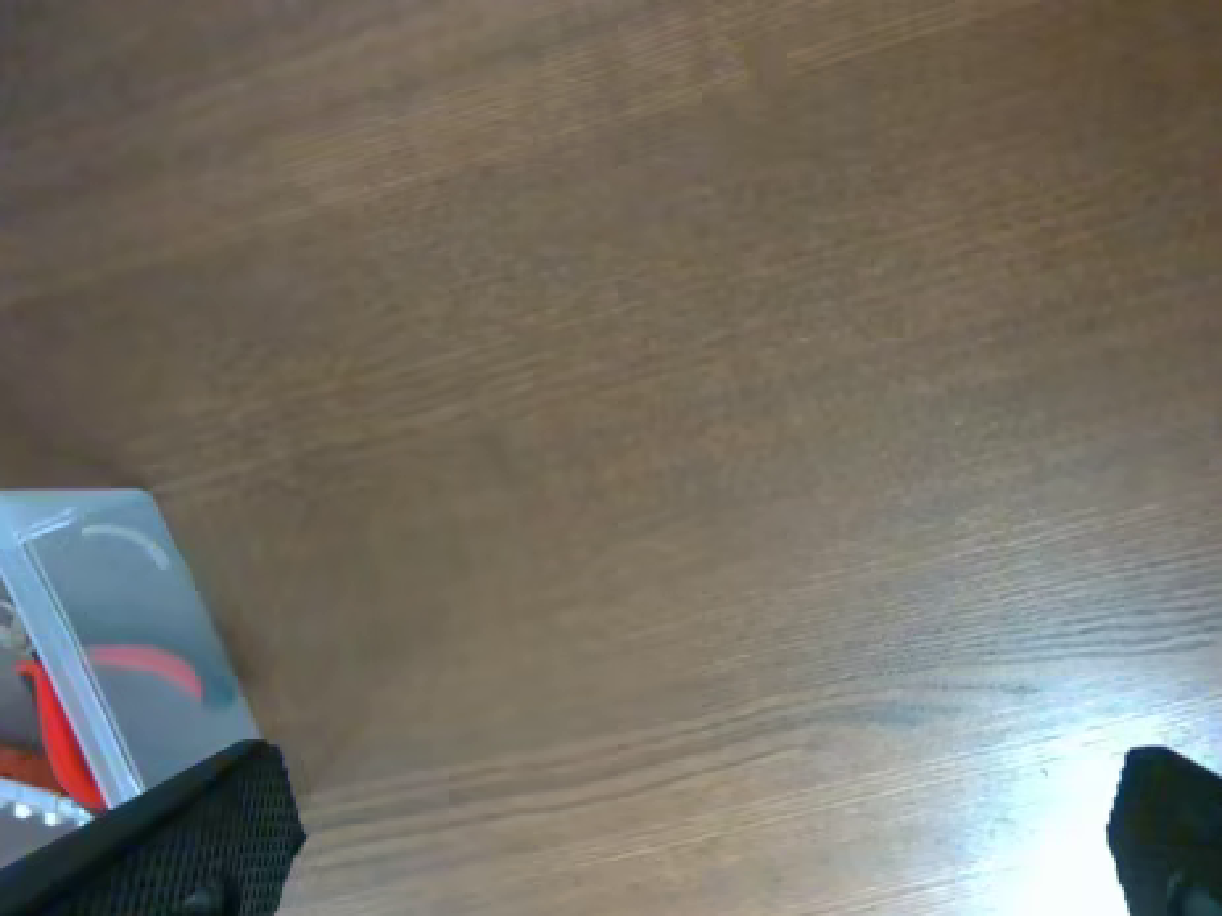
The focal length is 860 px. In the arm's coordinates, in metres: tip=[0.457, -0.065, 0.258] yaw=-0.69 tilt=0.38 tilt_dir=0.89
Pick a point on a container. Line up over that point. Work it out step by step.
Container: pixel (54, 563)
Spot straight below the gripper: (701, 523)
Offset right in the picture ≈ -0.215 m
Offset up in the picture ≈ -0.005 m
Picture right, in the arm's axes = (cos(yaw), sin(yaw)) = (cos(-0.69), sin(-0.69)) = (0.771, -0.637)
Picture up, in the arm's axes = (-sin(yaw), cos(yaw)) = (0.637, 0.771)
Move = offset right × picture right + offset up × picture up = -0.215 × (0.771, -0.637) + (-0.005) × (0.637, 0.771) = (-0.169, 0.133) m
New position = tip + move = (0.457, -0.065) + (-0.169, 0.133) = (0.288, 0.068) m
Length of the move = √((-0.169)² + 0.133²) = 0.215 m
Lined up before moving (within 0.02 m)? 0.215 ≥ 0.02, so no
